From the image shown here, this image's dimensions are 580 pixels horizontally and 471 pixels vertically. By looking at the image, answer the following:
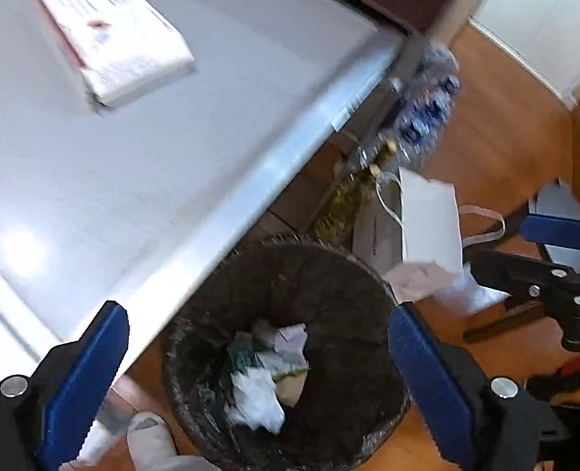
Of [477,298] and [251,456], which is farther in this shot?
[477,298]

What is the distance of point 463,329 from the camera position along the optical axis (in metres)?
1.06

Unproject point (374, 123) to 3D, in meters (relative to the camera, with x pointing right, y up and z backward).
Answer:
(0.093, 0.120, -0.403)

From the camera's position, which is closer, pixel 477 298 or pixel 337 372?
pixel 337 372

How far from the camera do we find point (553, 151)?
5.331ft

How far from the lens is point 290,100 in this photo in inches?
9.70

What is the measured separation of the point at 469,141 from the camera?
4.618ft

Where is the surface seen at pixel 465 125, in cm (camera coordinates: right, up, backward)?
(73.2, 43.8, -144.2)

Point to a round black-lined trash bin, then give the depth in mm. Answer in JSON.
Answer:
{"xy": [292, 367], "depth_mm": 578}

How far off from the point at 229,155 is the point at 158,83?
0.07 m

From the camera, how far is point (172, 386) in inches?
13.71

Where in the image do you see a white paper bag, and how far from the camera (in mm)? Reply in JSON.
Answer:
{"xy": [426, 221], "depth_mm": 823}

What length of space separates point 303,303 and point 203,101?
38.1 cm

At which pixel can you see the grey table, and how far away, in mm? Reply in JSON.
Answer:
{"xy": [7, 153], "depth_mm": 178}

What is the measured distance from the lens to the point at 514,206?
4.401 ft

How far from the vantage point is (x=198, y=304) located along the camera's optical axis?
402 mm

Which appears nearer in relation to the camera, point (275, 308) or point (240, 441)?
point (240, 441)

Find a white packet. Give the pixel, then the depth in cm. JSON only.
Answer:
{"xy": [115, 42], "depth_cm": 20.5}

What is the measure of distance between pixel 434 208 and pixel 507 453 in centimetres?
84.9

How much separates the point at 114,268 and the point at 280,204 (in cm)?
45.5

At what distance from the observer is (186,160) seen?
208 millimetres
